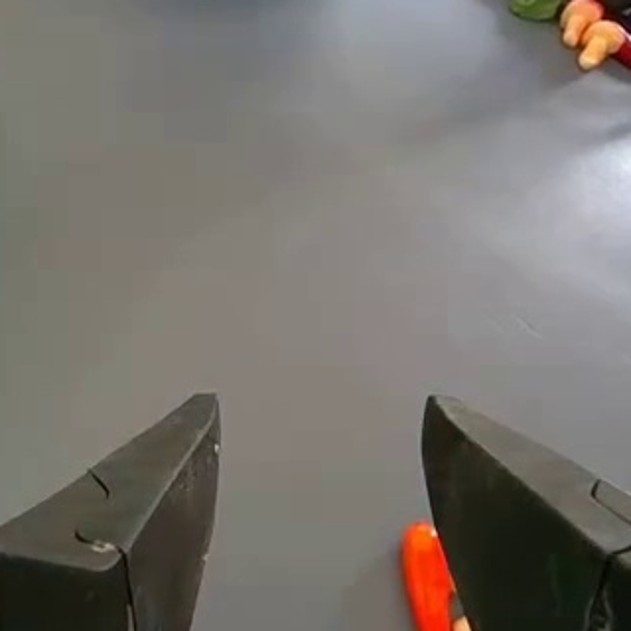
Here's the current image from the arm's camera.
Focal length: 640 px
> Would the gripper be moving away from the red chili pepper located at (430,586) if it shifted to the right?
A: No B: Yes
A
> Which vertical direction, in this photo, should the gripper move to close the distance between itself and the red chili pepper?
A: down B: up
A
